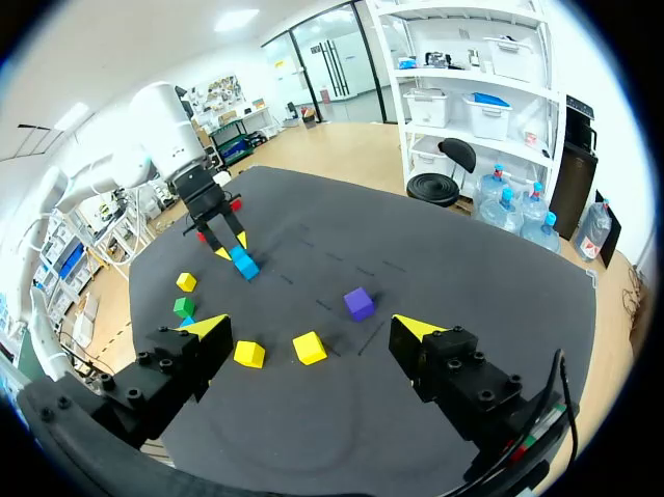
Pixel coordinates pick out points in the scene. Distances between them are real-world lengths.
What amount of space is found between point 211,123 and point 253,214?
4379 mm

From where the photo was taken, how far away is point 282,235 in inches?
18.45

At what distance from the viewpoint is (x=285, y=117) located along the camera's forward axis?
4.495 meters

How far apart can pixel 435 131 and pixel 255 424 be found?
5.276 feet

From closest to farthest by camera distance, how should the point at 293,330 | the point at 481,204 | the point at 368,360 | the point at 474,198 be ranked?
the point at 368,360
the point at 293,330
the point at 481,204
the point at 474,198

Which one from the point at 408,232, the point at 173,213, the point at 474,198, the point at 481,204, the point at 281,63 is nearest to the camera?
the point at 408,232

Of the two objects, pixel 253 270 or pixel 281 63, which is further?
pixel 281 63

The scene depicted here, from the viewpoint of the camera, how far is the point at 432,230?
1.228ft

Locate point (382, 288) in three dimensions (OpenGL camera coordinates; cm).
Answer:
(7.6, -6.1, -31.9)

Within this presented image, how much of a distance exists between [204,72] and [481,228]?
512.3 cm

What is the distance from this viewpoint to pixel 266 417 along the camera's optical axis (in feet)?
0.691

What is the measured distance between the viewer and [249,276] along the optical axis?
0.391 m

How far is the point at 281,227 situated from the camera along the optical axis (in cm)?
48.6

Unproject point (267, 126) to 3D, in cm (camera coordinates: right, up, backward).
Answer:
(-144.1, 280.9, -430.8)

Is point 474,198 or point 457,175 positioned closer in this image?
point 474,198

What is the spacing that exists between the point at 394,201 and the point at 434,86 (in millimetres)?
1594

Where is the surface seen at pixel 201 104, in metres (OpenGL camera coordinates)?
(-2.571, 2.889, -3.090)

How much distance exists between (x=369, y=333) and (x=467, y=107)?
57.39 inches

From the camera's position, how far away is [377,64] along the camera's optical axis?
2521mm

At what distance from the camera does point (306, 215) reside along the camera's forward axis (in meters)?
0.500

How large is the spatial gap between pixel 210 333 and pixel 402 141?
1654 millimetres

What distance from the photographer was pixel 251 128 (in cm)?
409.9

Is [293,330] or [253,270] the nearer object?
[293,330]
